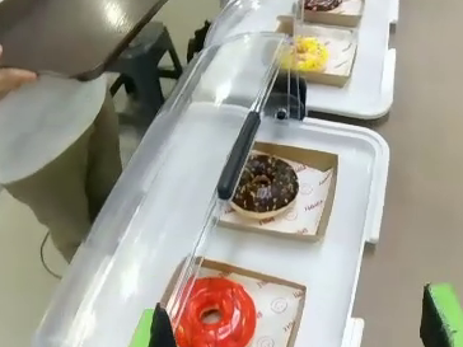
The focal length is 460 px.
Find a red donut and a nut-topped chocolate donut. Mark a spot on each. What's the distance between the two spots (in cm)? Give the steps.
Red donut: at (207, 340), depth: about 44.2 cm
Nut-topped chocolate donut: at (266, 191), depth: about 56.9 cm
Offset across the image: about 15.8 cm
Depth offset = 56.9 - 44.2 = 12.7 cm
Distance = sqrt(offset across the image^2 + depth offset^2) = sqrt(15.8^2 + 12.7^2) = 20.3 cm
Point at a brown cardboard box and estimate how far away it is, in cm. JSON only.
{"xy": [317, 159], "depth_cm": 61.7}
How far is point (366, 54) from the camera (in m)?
0.77
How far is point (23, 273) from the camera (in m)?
1.56
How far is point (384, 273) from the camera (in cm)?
53.9
